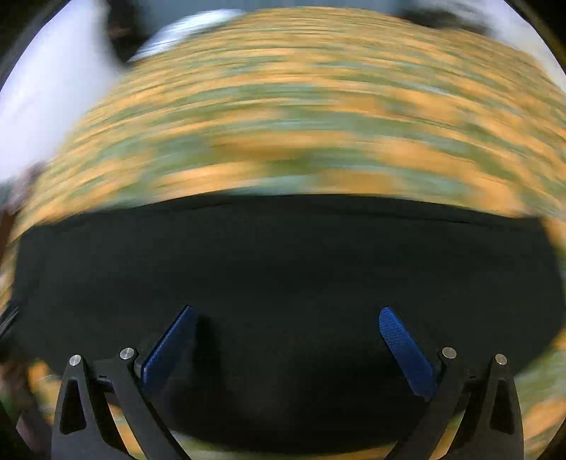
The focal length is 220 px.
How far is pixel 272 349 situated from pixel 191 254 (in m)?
0.08

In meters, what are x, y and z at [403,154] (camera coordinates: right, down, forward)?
(0.099, -0.076, 0.158)

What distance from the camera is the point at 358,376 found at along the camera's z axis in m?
0.10

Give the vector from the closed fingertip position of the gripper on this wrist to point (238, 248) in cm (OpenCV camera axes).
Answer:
(-3.3, -3.3, 1.0)

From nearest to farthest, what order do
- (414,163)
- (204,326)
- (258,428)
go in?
(258,428)
(204,326)
(414,163)

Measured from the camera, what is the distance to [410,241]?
13.4 cm

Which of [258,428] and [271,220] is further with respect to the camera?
[271,220]

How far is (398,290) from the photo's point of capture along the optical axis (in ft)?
0.40

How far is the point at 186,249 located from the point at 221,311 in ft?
0.17

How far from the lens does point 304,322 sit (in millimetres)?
117

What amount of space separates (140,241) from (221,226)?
0.237 feet

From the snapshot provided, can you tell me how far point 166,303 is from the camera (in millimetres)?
124

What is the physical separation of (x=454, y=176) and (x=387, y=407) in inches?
7.51

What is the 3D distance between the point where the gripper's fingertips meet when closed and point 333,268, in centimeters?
3.4

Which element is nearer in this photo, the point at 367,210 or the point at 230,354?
the point at 230,354

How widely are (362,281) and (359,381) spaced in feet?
0.20

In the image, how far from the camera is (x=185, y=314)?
0.12 meters

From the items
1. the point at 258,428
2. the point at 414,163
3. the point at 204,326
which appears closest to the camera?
the point at 258,428

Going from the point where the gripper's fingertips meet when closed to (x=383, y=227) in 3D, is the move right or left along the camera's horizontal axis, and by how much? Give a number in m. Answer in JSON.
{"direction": "right", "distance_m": 0.065}

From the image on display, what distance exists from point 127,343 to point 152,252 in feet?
0.23

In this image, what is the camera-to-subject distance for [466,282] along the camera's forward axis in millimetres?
117

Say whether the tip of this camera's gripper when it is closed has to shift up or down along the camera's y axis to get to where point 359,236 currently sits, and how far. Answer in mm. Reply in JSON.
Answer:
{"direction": "up", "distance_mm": 41}

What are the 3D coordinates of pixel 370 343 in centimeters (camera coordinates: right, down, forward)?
(4.8, 5.7, 10.9)

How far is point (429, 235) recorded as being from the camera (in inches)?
5.32

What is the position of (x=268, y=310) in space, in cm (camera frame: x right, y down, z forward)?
(-1.1, 3.9, 12.1)

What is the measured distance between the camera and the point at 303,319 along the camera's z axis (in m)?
0.12
